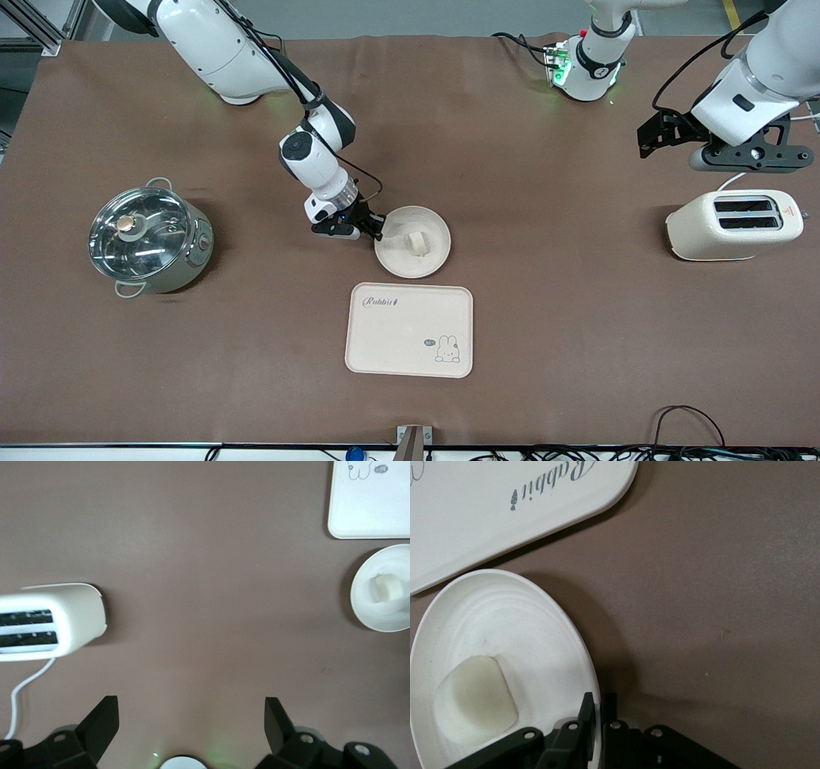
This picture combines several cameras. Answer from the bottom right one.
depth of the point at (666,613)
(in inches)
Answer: 6 inches
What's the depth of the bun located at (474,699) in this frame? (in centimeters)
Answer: 17 centimeters
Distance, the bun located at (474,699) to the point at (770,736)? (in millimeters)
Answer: 182 millimeters
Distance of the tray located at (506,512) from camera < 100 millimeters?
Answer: no
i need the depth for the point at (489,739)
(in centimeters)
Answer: 17 centimeters
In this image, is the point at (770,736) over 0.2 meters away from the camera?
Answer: no
